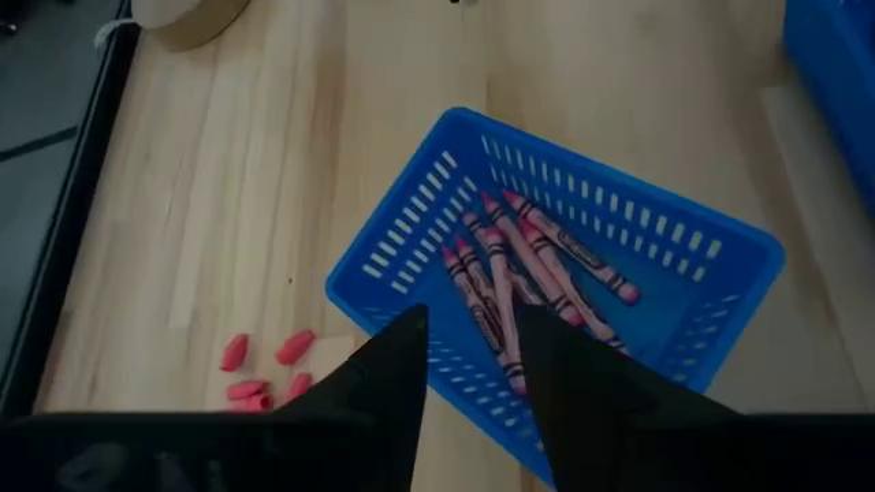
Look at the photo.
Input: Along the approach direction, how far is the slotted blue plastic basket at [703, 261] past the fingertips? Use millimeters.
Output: Approx. 73 mm.
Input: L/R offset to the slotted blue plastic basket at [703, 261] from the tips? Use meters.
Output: 0.098 m right.
